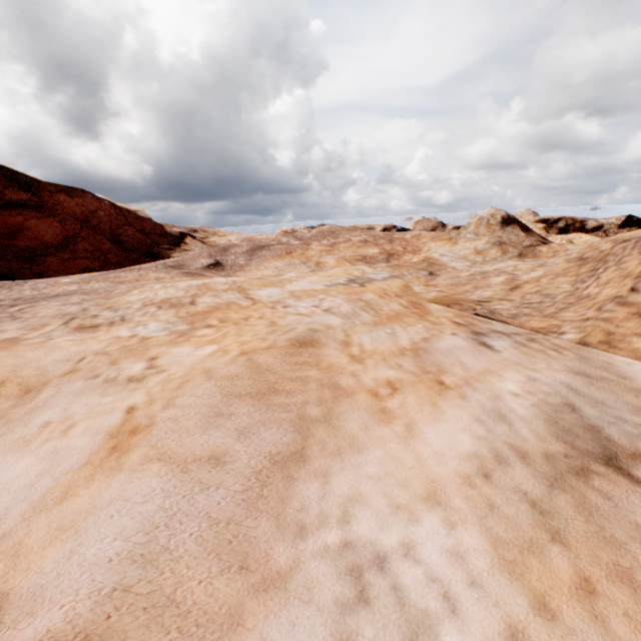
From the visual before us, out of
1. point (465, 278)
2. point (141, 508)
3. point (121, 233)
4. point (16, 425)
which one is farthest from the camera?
point (121, 233)

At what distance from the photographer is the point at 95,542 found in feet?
5.87

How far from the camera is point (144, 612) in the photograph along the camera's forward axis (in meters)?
1.53

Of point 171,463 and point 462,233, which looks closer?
point 171,463

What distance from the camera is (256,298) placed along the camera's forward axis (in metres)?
6.43

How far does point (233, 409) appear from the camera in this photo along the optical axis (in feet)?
9.59

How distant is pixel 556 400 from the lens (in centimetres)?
298

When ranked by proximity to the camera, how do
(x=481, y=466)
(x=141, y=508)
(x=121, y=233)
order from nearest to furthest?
1. (x=141, y=508)
2. (x=481, y=466)
3. (x=121, y=233)

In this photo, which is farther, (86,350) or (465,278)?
(465,278)

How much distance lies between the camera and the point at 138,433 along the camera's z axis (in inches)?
103

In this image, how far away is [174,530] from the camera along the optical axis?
1890 millimetres

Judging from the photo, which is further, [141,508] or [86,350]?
[86,350]

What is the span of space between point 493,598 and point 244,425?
6.43 feet

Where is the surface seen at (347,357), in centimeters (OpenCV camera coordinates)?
(32, 44, 390)

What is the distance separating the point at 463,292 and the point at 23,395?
9.72 metres

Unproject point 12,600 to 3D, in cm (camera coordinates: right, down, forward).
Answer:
(-151, 137, 157)

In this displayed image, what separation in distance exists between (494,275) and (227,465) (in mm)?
12346

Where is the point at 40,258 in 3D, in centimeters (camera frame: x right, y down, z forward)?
(-1831, -403, 2097)

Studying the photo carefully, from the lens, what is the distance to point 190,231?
39625mm

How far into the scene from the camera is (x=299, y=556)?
5.84 feet

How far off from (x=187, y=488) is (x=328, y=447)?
1031 millimetres

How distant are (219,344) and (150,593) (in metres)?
2.92

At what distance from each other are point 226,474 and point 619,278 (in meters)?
7.23
